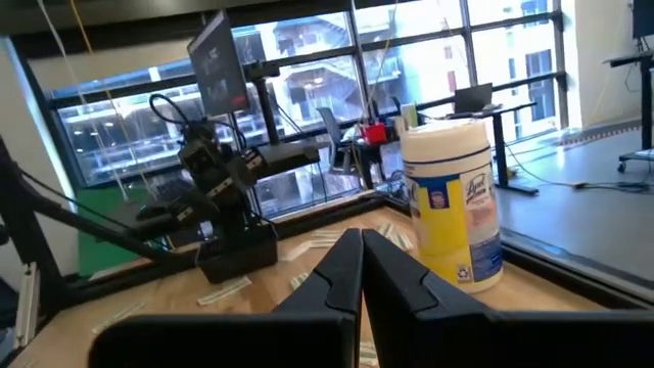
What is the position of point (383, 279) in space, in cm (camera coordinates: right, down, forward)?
(1.2, 2.1, 7.4)

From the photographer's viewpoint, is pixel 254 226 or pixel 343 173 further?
pixel 343 173

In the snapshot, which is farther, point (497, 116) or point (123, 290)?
point (497, 116)

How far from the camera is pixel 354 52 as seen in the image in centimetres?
394.5

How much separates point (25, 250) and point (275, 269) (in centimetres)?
46.1

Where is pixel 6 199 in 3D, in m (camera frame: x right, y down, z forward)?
(-0.574, 0.026, 0.580)

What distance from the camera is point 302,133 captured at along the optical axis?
390.6 cm

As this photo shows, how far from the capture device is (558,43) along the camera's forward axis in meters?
4.80

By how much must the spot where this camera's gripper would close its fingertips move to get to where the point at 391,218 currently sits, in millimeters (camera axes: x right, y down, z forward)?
(124, 55, 629)

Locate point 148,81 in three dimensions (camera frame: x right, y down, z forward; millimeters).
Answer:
(-1857, -1055, 3340)

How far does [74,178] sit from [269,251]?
3.60 metres

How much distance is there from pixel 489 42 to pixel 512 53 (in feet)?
1.36

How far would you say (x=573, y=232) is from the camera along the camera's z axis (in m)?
2.19

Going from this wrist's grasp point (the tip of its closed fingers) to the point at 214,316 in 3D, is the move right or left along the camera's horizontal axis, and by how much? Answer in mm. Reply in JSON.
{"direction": "left", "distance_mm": 23}

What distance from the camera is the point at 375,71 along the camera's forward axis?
4.06 meters

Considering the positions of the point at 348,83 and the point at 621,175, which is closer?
the point at 621,175

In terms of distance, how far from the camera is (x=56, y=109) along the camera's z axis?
318.0cm

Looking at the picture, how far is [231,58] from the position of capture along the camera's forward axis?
1.16m

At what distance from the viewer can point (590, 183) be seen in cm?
288.9

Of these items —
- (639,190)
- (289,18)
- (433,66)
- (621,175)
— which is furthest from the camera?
(433,66)

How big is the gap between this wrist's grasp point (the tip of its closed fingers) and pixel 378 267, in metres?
0.03

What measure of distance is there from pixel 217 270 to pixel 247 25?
3.59 m

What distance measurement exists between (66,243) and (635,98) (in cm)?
703.2

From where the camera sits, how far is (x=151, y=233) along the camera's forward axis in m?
0.71

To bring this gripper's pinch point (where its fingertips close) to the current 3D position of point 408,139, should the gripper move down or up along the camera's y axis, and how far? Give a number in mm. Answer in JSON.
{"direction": "up", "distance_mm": 74}

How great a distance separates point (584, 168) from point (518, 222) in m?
1.42

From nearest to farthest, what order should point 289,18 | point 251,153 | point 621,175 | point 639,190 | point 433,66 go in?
point 251,153, point 639,190, point 621,175, point 289,18, point 433,66
